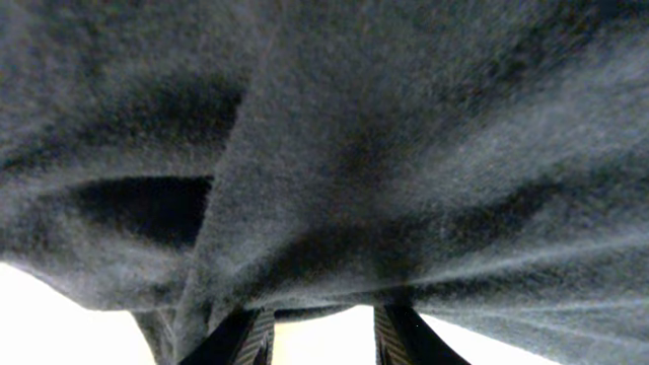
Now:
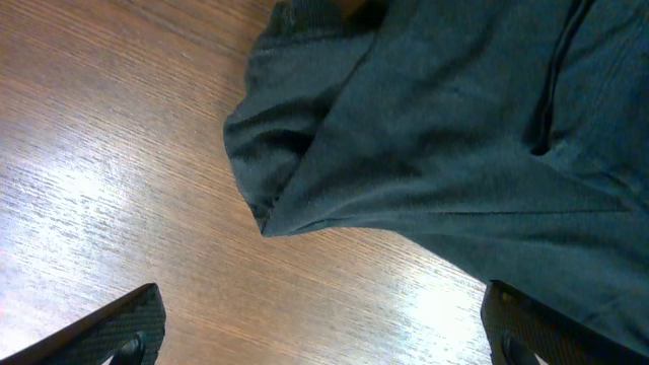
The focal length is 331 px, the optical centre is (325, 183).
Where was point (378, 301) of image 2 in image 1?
out of view
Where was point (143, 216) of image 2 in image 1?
out of view
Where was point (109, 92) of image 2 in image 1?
out of view
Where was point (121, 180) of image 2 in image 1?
out of view
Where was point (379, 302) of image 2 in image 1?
out of view
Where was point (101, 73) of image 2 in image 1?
out of view
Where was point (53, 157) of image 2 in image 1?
out of view
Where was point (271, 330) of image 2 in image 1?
out of view
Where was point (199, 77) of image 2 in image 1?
out of view
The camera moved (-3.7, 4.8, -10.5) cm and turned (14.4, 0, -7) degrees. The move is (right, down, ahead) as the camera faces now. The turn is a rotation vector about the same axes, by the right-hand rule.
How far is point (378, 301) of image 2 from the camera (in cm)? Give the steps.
Match in image 1: out of view, so can't triangulate
Depth by eye ≈ 22.1 cm
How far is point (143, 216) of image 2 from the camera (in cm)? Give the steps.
Match in image 1: out of view, so can't triangulate
Depth by eye ≈ 20.7 cm
